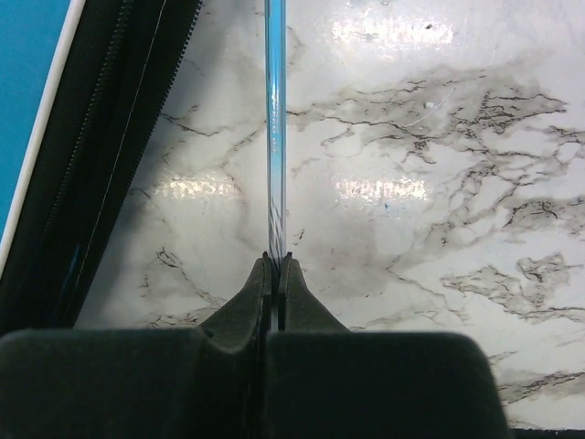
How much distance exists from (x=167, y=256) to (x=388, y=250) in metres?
0.115

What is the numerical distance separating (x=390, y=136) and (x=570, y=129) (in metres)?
0.084

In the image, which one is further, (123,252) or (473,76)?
(123,252)

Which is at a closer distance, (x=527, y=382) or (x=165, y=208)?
(x=165, y=208)

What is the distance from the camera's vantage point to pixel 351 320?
204mm

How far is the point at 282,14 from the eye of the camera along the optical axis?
0.145 metres

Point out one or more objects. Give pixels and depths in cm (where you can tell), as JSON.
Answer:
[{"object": "cover", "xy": [101, 147]}, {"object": "thin light-blue racket shaft", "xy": [275, 128], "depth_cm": 16.2}]

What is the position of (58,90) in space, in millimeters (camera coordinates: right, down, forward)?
(-73, -40, 109)

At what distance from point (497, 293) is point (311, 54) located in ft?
0.526

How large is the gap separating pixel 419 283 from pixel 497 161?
0.073 meters

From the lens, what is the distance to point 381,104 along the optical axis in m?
0.159

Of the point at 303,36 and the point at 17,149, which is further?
the point at 303,36

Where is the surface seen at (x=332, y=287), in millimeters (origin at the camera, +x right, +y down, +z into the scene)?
(20, 36, 195)

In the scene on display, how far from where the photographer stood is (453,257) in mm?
189

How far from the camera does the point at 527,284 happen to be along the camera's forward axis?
197 mm

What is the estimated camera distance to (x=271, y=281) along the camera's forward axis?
0.122m

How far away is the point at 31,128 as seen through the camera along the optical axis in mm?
109

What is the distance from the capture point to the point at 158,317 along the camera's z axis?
0.658 ft
